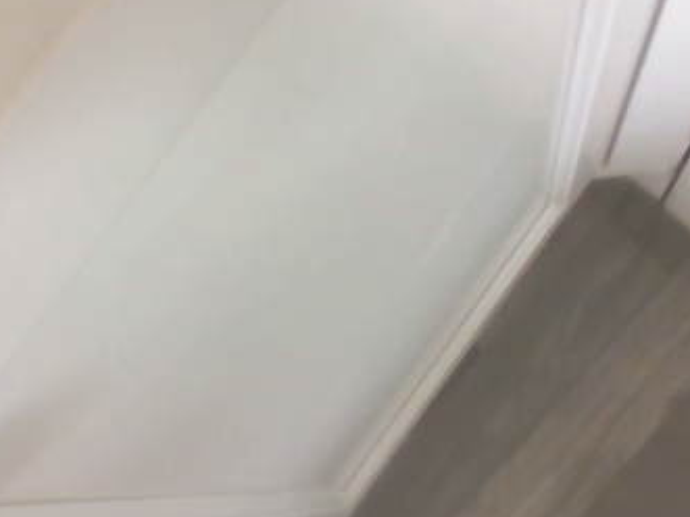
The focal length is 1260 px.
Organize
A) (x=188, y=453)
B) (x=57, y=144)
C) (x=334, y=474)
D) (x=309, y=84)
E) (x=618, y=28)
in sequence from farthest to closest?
(x=334, y=474), (x=618, y=28), (x=188, y=453), (x=309, y=84), (x=57, y=144)

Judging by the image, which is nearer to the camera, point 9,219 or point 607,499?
point 9,219

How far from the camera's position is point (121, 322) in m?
0.245

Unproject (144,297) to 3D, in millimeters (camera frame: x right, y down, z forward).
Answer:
(-39, 8, 247)

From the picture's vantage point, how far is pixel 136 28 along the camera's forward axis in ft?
0.528

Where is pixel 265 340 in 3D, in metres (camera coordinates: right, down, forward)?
(-0.023, 0.024, 0.367)

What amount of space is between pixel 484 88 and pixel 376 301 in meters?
0.110

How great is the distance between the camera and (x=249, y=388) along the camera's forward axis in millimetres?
386

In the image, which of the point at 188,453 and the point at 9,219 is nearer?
the point at 9,219

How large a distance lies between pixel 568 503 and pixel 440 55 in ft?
2.164

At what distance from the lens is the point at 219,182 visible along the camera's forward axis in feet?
0.797

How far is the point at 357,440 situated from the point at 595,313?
296mm

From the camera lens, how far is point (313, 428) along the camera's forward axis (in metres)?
0.558

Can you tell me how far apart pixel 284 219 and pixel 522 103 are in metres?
0.224

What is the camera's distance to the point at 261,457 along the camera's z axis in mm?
485

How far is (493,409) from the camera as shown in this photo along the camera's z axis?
3.116ft

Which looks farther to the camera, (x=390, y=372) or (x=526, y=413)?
(x=526, y=413)

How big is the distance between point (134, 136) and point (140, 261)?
0.185 feet

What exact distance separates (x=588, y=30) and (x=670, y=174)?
400 mm

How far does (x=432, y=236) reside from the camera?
512 mm

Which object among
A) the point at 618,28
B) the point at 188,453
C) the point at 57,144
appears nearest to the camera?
the point at 57,144

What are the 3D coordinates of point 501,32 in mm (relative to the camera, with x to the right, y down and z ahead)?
(47, -68, 383)

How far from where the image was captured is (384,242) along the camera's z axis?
1.423 feet
